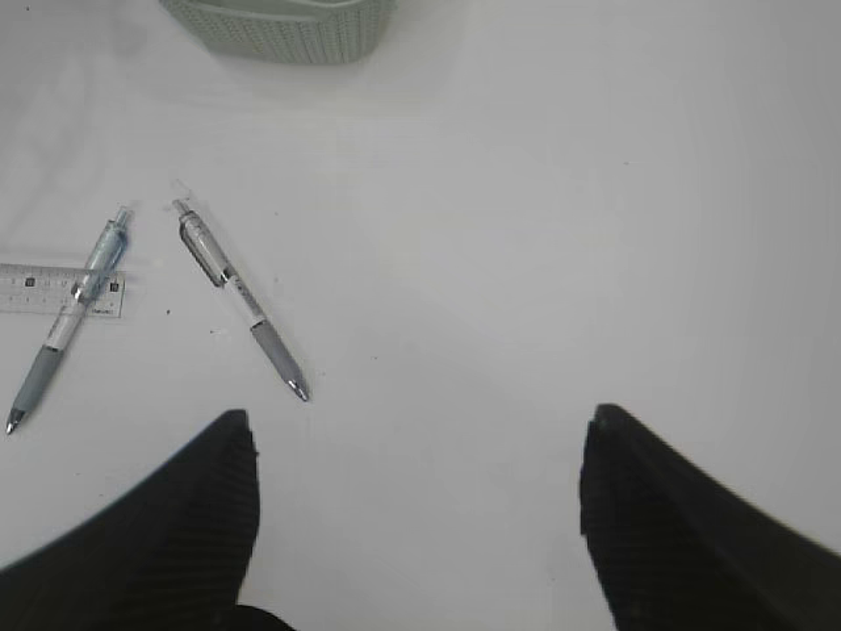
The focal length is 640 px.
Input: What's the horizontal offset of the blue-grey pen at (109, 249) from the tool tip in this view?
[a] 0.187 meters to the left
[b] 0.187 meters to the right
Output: a
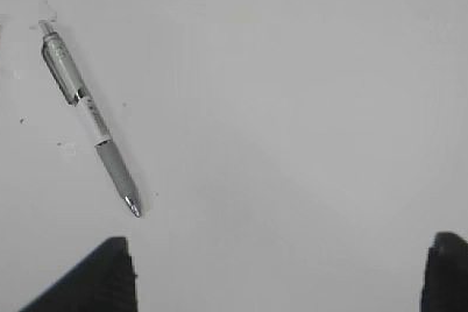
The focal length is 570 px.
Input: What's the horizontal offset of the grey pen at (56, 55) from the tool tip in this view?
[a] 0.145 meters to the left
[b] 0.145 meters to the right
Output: a
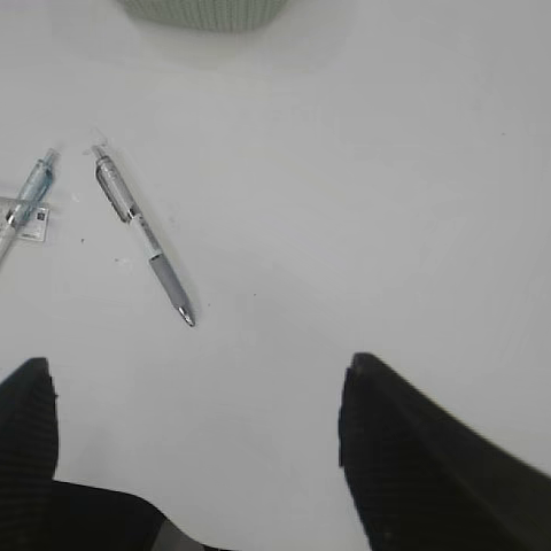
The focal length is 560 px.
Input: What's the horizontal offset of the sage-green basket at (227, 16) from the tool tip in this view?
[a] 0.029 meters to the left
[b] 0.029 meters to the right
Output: b
